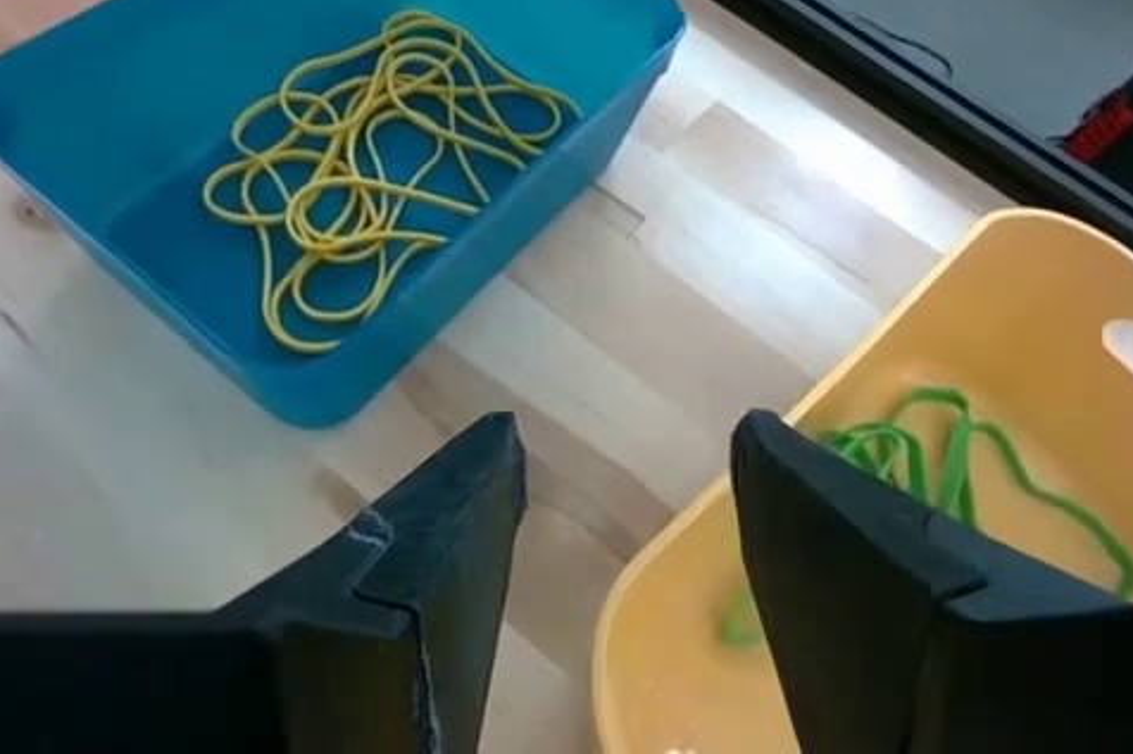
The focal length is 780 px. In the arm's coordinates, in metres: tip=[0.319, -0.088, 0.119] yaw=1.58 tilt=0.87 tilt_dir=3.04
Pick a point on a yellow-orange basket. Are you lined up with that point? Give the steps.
Yellow-orange basket: pixel (998, 493)
Where the gripper would land if it went straight down: (543, 600)
Error right in the image ≈ 0.156 m
Error up in the image ≈ 0.039 m
Image right, in the arm's axes = (cos(yaw), sin(yaw)) = (cos(1.58), sin(1.58)) = (-0.009, 1.000)
Image up, in the arm's axes = (-sin(yaw), cos(yaw)) = (-1.000, -0.009)
Move = error right × image right + error up × image up = 0.156 × (-0.009, 1.000) + 0.039 × (-1.000, -0.009) = (-0.040, 0.156) m
New position = tip + move = (0.319, -0.088) + (-0.040, 0.156) = (0.279, 0.068) m
Distance to move = √((-0.040)² + 0.156²) = 0.161 m
Lined up (within 0.02 m)? 0.161 ≥ 0.02, so no
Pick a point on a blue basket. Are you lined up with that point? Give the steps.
Blue basket: pixel (320, 160)
Where the gripper would land if it went straight down: (543, 600)
Error right in the image ≈ -0.084 m
Error up in the image ≈ 0.147 m
Image right, in the arm's axes = (cos(yaw), sin(yaw)) = (cos(1.58), sin(1.58)) = (-0.009, 1.000)
Image up, in the arm's axes = (-sin(yaw), cos(yaw)) = (-1.000, -0.009)
Move = error right × image right + error up × image up = -0.084 × (-0.009, 1.000) + 0.147 × (-1.000, -0.009) = (-0.146, -0.085) m
New position = tip + move = (0.319, -0.088) + (-0.146, -0.085) = (0.173, -0.173) m
Distance to move = √((-0.146)² + (-0.085)²) = 0.169 m
Lined up (within 0.02 m)? 0.169 ≥ 0.02, so no
